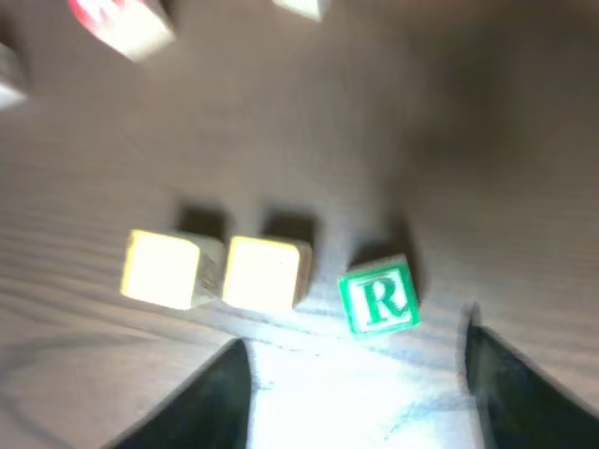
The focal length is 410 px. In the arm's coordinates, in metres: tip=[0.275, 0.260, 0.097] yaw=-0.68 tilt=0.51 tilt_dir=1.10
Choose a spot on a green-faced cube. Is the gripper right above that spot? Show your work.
Green-faced cube: pixel (377, 292)
Where the gripper would land: (371, 319)
Gap right in the picture ≈ 0.002 m
Gap up in the picture ≈ 0.012 m
Picture right, in the arm's axes = (cos(yaw), sin(yaw)) = (cos(-0.68), sin(-0.68)) = (0.778, -0.629)
Picture up, in the arm's axes = (-sin(yaw), cos(yaw)) = (0.629, 0.778)
Move = gap right * picture right + gap up * picture up = 0.002 * (0.778, -0.629) + 0.012 * (0.629, 0.778) = (0.009, 0.008) m
Target = tip + move = (0.275, 0.260) + (0.009, 0.008) = (0.284, 0.268) m
Length of the move = sqrt(0.009^2 + 0.008^2) = 0.012 m
Lined up (within 0.02 m)? 0.012 < 0.02, so yes
